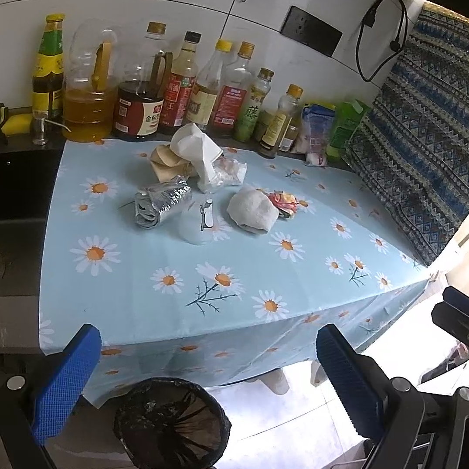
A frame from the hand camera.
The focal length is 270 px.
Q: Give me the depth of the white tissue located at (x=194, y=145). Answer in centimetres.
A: 37.3 cm
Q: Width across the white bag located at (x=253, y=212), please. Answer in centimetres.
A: 8.6 cm
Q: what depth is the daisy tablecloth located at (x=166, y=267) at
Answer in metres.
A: 0.353 m
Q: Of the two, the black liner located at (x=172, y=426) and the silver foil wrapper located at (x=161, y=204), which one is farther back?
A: the black liner
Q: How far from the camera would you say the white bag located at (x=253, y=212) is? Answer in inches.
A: 16.6 in
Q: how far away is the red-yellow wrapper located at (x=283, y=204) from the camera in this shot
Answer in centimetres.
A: 47.2 cm
